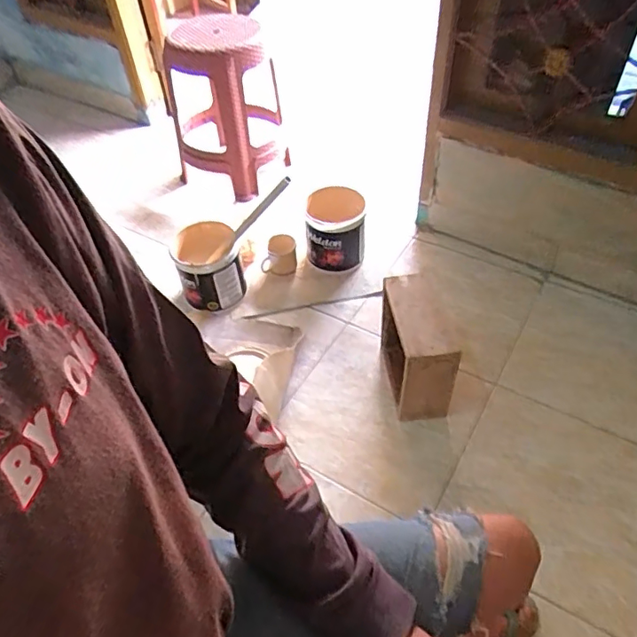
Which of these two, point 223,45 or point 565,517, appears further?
point 223,45

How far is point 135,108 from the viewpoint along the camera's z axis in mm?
2113

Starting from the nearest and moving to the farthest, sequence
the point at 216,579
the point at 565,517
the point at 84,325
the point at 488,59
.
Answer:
the point at 84,325, the point at 216,579, the point at 565,517, the point at 488,59

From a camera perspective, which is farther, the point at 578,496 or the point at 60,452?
the point at 578,496

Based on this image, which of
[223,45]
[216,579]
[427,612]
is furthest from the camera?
[223,45]

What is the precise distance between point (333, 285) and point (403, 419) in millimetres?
437

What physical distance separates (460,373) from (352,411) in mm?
262

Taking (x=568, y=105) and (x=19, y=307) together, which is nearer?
(x=19, y=307)

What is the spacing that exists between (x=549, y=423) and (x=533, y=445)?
7.1 cm

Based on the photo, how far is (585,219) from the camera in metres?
1.34

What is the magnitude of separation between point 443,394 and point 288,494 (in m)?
0.73

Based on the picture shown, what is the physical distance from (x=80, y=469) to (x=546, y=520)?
3.392ft

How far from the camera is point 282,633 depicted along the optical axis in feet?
1.45

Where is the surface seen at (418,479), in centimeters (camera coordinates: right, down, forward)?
(20.7, 33.4, 113.1)

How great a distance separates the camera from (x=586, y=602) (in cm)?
95.1

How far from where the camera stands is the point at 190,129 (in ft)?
6.36

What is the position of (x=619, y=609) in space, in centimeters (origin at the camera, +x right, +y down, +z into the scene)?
(52.2, 50.4, 94.4)

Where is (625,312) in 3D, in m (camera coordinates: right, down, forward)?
(0.771, -0.015, 1.370)

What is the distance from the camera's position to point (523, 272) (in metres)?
1.49

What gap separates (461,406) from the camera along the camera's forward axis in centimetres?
121.6

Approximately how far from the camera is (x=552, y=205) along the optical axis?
134.7 centimetres

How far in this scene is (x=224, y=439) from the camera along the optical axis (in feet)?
1.35

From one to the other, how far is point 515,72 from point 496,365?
65.2 centimetres
